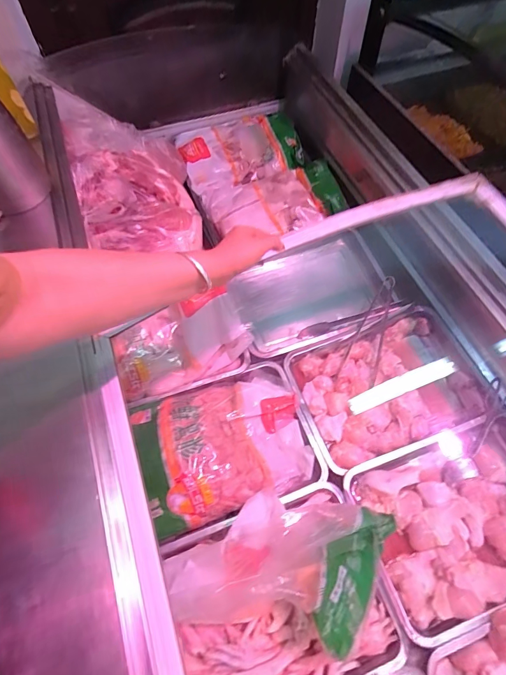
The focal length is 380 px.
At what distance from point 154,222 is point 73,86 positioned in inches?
20.14

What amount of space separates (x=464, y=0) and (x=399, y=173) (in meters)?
0.538

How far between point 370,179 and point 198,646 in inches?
47.17

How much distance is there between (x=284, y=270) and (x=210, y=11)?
779 mm

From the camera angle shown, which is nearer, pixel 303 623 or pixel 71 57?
pixel 303 623

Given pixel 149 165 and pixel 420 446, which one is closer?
pixel 420 446

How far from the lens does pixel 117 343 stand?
31.55 inches

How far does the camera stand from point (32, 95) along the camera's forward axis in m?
1.001

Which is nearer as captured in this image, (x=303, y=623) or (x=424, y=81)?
(x=303, y=623)

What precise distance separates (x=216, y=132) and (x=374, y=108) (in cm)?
55.3

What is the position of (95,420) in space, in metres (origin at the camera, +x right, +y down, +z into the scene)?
(-0.229, 0.120, 0.550)

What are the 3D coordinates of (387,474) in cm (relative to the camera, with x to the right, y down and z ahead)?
(26.0, 26.5, 73.5)

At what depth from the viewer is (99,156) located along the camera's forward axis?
940 mm

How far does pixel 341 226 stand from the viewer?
0.615 meters

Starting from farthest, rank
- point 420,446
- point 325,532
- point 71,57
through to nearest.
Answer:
point 71,57
point 420,446
point 325,532

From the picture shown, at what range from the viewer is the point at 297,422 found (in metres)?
0.787

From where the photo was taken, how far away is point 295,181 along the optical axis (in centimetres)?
111.9

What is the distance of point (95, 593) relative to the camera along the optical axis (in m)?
0.445

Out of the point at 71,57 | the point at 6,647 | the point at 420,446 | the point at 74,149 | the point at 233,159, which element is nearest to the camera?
the point at 6,647

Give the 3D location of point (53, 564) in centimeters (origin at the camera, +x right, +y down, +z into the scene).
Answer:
(-24.2, 27.5, 46.0)

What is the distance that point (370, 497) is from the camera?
2.378 feet

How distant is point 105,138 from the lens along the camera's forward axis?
1.027m

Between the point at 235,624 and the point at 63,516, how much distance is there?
1.154 ft
